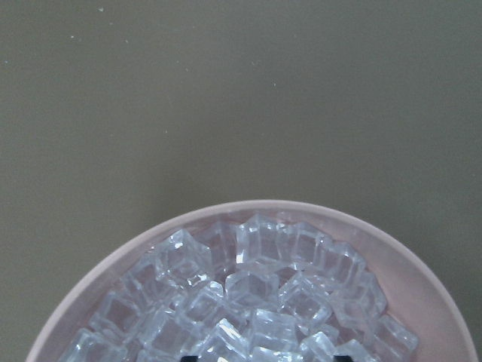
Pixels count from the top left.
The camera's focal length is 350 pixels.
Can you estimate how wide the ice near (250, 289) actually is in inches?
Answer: I'd estimate 0.7 inches.
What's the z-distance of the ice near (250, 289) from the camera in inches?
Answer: Approximately 7.1 inches.
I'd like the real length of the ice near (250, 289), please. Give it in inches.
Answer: close to 1.1 inches
